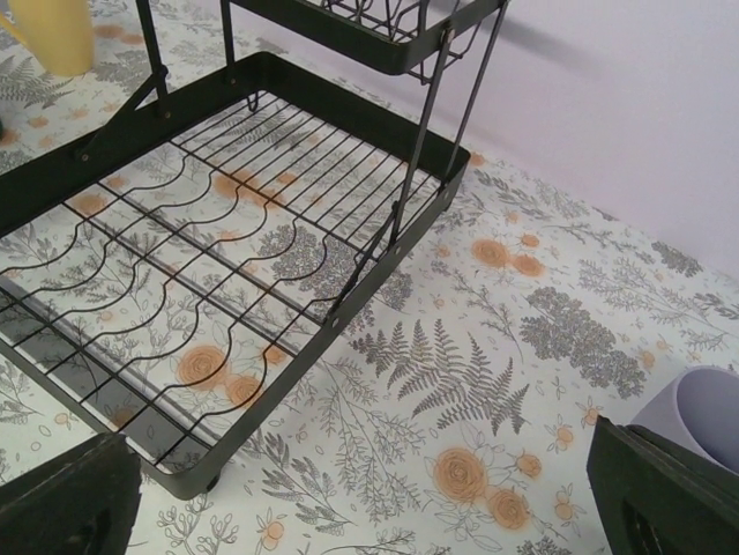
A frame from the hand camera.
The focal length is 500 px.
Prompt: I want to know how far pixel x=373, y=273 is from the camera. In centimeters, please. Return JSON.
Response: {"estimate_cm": 41.4}

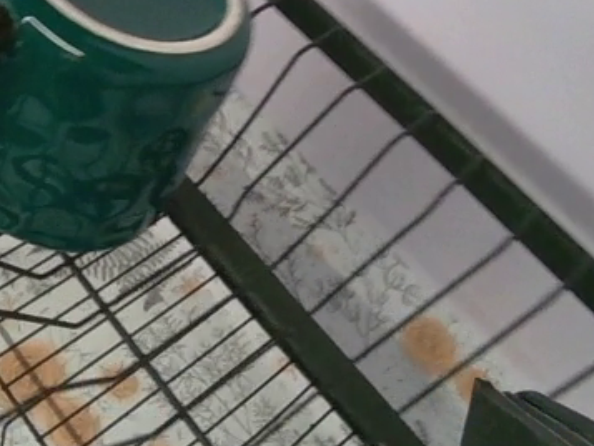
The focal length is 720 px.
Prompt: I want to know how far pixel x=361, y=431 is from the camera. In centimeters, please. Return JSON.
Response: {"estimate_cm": 42.2}

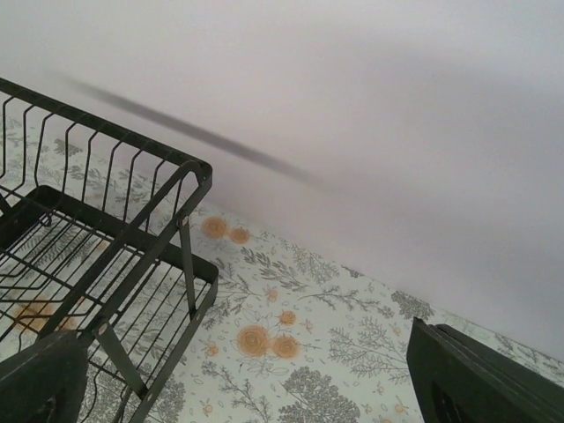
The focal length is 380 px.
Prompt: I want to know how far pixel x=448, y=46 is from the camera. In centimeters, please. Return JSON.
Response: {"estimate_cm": 30.2}

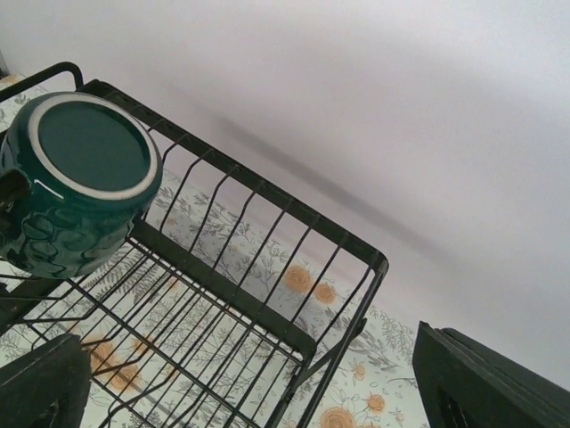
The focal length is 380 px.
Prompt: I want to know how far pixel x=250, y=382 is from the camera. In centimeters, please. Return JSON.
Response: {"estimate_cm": 42.6}

